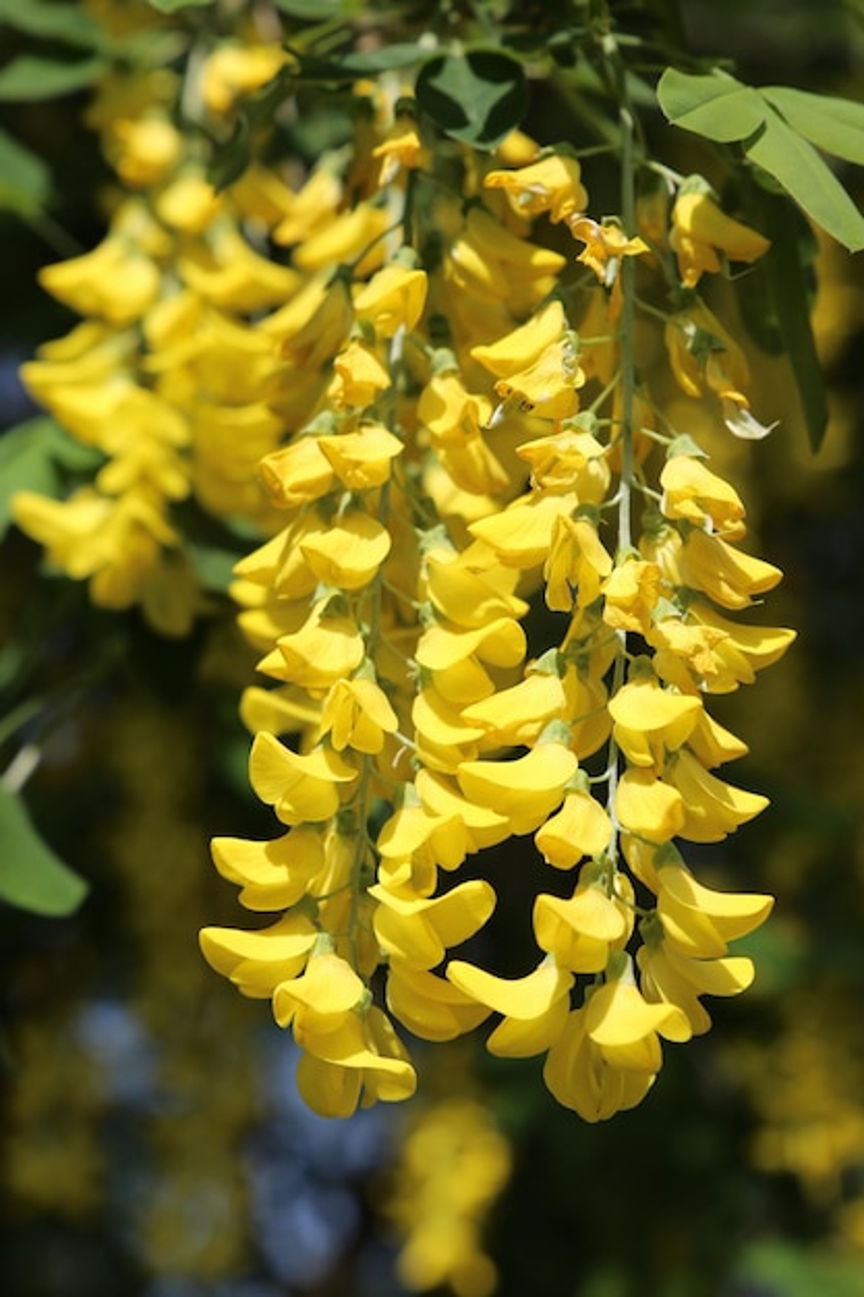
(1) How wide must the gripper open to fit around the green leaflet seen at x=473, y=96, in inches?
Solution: 0.7 inches, roughly.
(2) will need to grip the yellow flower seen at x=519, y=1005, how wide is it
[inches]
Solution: It measures about 0.7 inches.
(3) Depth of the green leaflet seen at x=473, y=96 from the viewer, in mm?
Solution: Approximately 551 millimeters.
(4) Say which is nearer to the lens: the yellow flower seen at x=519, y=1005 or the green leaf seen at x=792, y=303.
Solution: It's the yellow flower.
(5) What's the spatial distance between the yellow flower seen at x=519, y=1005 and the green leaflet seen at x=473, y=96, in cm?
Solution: approx 19.6 centimeters
